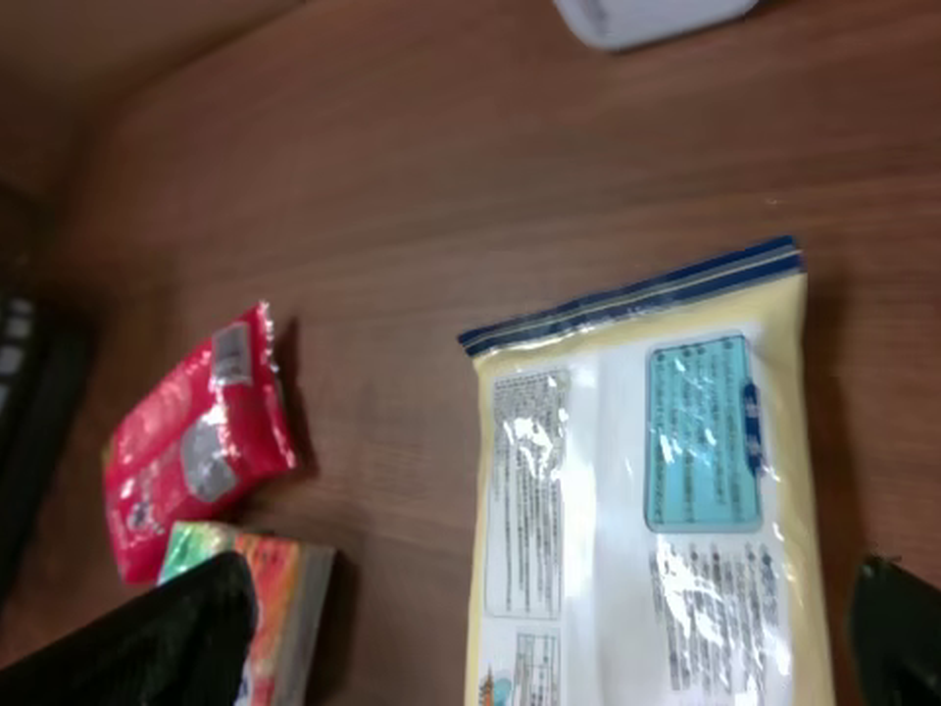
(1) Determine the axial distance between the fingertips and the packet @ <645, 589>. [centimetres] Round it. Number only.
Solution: 7
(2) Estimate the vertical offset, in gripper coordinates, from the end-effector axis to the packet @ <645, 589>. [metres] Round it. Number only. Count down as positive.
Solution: 0.07
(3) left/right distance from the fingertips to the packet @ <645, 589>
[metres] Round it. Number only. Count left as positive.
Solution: -0.03
